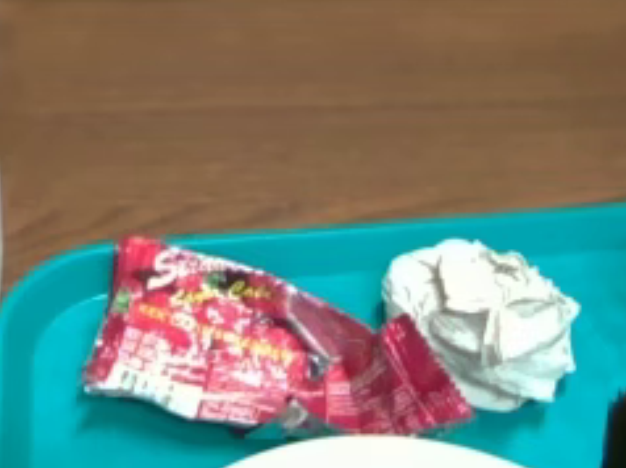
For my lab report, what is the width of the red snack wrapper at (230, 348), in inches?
About 1.9 in
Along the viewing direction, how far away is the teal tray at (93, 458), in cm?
About 28.2 cm
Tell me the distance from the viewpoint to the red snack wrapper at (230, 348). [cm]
About 30.3 cm
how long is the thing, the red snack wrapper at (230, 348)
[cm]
About 12.6 cm
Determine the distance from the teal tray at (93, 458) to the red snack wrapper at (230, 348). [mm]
About 59 mm
